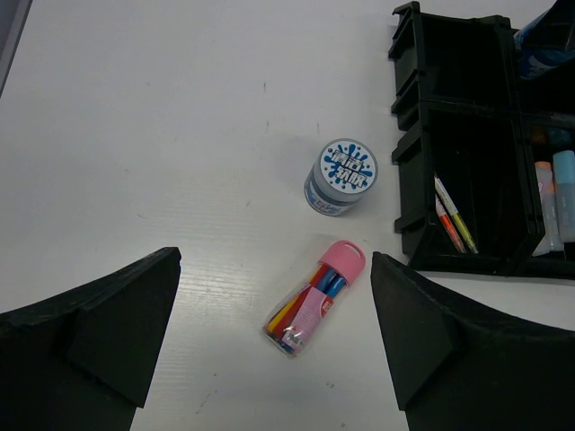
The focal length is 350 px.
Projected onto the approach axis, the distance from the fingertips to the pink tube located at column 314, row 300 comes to 7.4cm.
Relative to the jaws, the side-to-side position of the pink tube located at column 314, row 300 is 3.2cm to the right.
